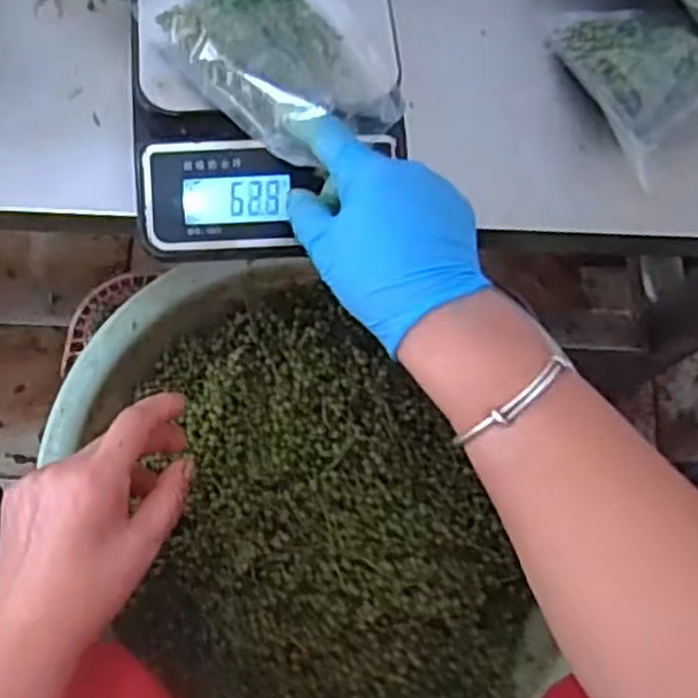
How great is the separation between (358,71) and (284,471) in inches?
9.99

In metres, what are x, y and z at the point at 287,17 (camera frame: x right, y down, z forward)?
(-0.035, -0.176, 0.423)

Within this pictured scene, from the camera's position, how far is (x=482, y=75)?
525 millimetres

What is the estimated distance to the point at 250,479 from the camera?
1.719 feet

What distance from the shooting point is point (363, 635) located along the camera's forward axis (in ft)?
1.646

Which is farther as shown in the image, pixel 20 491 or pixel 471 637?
pixel 471 637

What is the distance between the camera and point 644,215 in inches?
19.94

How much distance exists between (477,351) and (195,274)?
28.9 centimetres

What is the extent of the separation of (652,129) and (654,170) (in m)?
0.024

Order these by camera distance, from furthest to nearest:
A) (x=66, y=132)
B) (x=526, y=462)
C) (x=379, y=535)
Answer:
1. (x=379, y=535)
2. (x=66, y=132)
3. (x=526, y=462)

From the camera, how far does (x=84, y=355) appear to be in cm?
54.2

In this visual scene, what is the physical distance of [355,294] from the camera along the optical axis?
385 millimetres

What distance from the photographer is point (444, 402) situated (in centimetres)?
37.2

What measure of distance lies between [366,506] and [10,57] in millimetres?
371

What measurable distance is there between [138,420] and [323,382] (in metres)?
0.193

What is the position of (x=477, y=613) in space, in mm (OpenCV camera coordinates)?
(80, 176, 557)

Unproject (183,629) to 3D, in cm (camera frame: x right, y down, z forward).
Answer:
(-10.9, 18.1, 50.7)

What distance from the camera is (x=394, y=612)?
499mm

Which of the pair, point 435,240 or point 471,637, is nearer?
point 435,240

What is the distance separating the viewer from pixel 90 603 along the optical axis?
355mm

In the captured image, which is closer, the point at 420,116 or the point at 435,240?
the point at 435,240

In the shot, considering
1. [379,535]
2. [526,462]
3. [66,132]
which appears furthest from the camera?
[379,535]

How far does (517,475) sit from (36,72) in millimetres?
371
